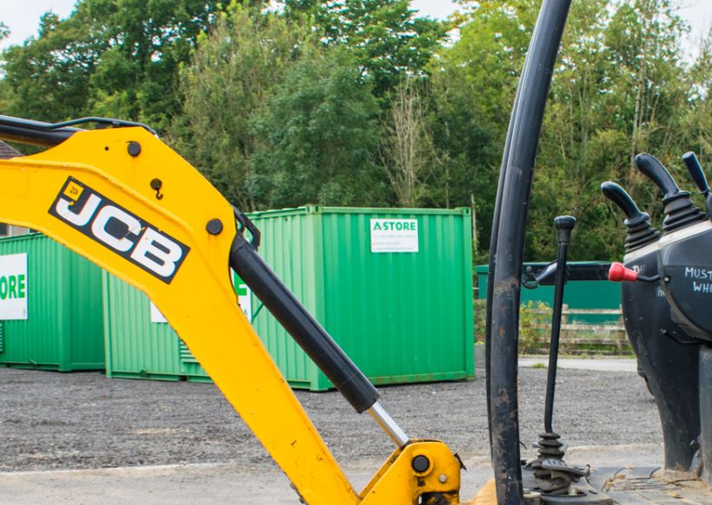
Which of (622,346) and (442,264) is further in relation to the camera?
(622,346)

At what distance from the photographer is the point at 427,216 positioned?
1977 cm

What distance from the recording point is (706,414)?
4275 mm

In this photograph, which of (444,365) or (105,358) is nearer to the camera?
(444,365)

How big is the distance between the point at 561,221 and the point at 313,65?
37898 millimetres

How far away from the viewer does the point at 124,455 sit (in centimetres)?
1212

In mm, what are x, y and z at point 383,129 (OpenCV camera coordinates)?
(948, -4129, 42859)

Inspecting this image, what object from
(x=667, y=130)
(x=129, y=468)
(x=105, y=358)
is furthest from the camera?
(x=667, y=130)

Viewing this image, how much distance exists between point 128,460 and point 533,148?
896 cm

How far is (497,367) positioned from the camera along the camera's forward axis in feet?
11.9

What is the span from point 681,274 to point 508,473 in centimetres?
80

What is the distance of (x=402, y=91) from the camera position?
4396 cm

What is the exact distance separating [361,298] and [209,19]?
130 ft

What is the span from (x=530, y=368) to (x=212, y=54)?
25536 mm

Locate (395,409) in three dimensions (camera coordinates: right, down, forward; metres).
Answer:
(0.50, 1.99, 15.84)

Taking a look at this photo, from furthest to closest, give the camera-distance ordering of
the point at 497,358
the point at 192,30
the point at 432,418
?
the point at 192,30 → the point at 432,418 → the point at 497,358

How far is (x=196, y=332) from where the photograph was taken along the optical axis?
4.13m

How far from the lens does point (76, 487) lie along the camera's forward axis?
10.1 metres

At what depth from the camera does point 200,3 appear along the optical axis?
56410 mm

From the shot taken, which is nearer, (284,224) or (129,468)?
(129,468)

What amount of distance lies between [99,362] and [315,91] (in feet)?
55.7

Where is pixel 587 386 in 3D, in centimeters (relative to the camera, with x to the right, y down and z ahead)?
(353, 205, 1892)

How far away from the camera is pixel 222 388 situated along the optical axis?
4118mm
